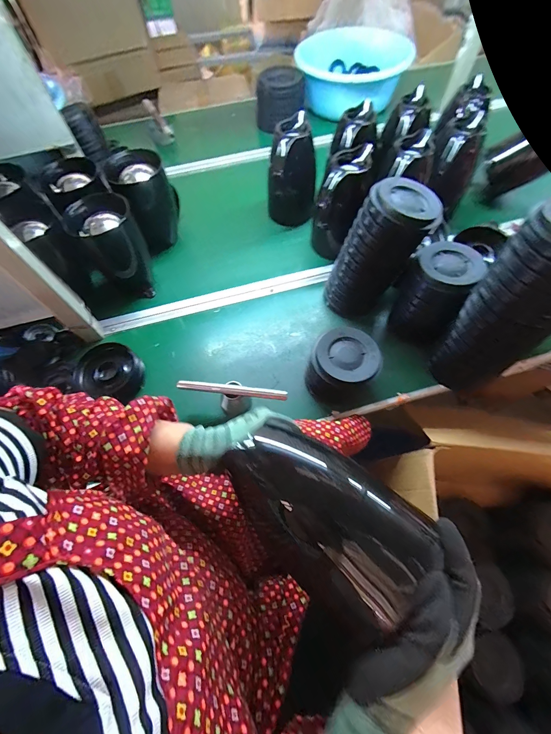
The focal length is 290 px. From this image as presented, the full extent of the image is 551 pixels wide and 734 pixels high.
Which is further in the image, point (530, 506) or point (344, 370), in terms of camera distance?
point (530, 506)

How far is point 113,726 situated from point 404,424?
0.813m

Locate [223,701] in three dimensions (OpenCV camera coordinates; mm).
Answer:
(-42, 268, 224)

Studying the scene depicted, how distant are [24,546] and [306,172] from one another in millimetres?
891

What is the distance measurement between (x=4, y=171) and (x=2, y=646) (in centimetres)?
86.5

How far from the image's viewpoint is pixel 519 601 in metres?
0.635

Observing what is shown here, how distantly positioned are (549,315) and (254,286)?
0.544 m

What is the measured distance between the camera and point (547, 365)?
1.069 m

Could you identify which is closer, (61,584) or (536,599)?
(61,584)

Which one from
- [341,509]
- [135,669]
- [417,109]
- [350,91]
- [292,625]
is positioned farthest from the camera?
[350,91]

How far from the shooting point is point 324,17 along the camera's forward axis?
4.991 ft

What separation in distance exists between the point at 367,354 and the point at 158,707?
48.3 cm

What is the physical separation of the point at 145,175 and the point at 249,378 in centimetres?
51.5

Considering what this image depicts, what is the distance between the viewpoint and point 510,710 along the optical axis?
0.564m

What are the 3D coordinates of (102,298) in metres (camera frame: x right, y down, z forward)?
(-0.436, -0.171, 0.732)

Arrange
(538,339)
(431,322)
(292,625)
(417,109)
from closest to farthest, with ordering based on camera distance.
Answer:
1. (292,625)
2. (538,339)
3. (431,322)
4. (417,109)

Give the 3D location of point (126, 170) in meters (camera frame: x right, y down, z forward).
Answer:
(-0.330, -0.432, 0.654)

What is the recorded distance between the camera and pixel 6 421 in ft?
0.872

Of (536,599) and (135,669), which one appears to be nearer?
(135,669)

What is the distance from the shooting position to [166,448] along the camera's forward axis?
315mm

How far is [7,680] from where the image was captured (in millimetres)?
146

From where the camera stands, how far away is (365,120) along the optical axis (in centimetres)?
73.3

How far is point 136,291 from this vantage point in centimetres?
74.8
